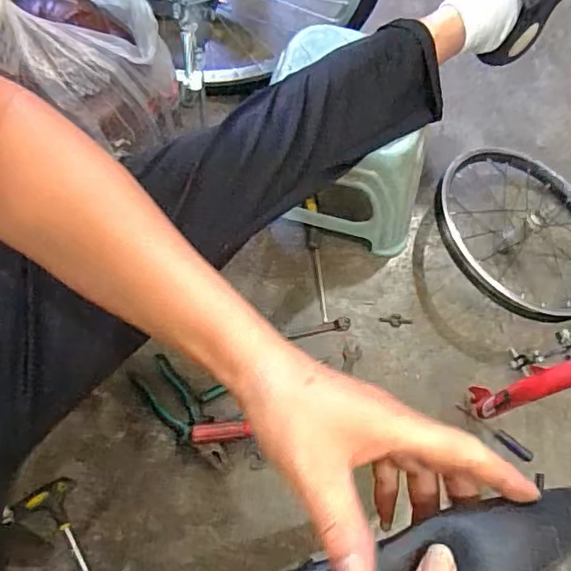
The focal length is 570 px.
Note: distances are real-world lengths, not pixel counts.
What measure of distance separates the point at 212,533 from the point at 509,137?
0.840 metres

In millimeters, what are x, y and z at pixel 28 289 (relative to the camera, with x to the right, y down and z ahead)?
(-221, 3, 516)

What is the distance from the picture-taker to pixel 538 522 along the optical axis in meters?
0.309

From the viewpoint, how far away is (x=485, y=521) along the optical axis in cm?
30.5

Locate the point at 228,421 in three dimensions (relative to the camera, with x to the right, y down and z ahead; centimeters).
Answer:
(-7.7, 18.8, 80.5)

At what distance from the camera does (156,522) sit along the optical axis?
78.7cm

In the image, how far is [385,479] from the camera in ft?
1.219

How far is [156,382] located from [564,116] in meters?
0.902

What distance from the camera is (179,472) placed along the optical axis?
81.3 centimetres

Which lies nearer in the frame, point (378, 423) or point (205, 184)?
point (378, 423)

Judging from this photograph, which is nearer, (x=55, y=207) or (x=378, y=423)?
(x=378, y=423)

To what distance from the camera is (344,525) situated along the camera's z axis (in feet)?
0.922

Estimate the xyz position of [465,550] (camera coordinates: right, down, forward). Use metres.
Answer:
(0.095, 0.140, 0.298)

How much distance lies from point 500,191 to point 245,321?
790 mm

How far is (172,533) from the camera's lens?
78.4cm

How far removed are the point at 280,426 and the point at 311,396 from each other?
0.023 meters

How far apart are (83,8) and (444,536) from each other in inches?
27.49

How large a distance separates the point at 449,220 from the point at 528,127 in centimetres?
33.6

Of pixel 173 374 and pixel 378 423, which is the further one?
pixel 173 374

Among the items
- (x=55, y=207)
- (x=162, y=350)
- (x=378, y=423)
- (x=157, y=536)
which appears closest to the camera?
(x=378, y=423)

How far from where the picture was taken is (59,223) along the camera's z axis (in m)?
0.355

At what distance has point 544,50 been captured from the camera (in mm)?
1128

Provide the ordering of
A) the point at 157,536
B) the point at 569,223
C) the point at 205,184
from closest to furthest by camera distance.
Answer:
the point at 205,184, the point at 157,536, the point at 569,223
